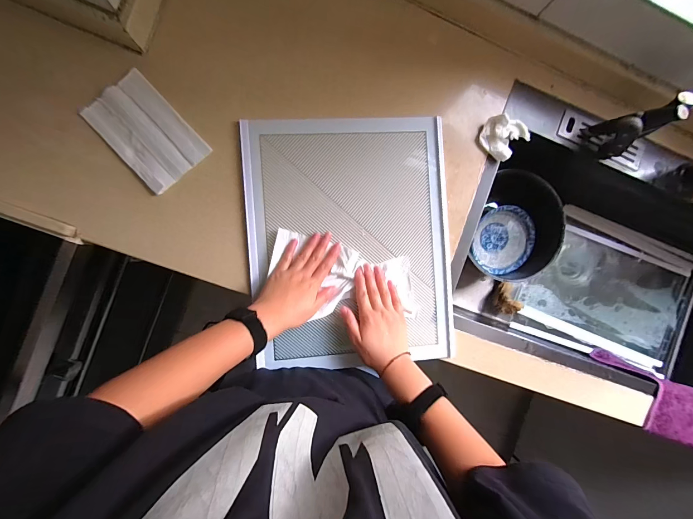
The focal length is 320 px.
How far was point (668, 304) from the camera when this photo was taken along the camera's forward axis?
0.809m

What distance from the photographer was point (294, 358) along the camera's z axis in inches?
19.88

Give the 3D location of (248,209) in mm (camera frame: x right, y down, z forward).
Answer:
(-155, -79, 502)

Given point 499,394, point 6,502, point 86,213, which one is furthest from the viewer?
point 499,394

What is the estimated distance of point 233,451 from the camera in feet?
0.798

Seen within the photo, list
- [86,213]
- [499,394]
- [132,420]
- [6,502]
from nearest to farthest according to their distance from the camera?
[6,502], [132,420], [86,213], [499,394]

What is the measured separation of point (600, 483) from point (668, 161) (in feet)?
3.019

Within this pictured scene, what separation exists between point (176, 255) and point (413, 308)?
1.272 ft

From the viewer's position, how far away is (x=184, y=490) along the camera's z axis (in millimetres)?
205

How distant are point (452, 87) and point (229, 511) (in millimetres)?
646

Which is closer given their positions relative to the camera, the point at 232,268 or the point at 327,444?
the point at 327,444

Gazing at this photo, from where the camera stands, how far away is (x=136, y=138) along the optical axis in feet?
1.582

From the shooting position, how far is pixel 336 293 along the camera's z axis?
50.6 cm

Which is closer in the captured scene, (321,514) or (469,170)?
(321,514)

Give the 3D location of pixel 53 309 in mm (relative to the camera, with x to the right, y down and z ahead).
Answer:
(-443, 76, 481)

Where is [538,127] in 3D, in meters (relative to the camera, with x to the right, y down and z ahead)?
(0.347, -0.239, 0.573)

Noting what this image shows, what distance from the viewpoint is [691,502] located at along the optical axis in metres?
0.782

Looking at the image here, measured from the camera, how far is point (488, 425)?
119.1 centimetres

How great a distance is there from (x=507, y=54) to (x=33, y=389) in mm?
954

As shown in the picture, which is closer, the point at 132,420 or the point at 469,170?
the point at 132,420

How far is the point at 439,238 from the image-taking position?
1.769 feet

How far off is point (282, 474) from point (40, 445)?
6.67 inches

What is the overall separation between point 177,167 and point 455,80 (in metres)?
0.491
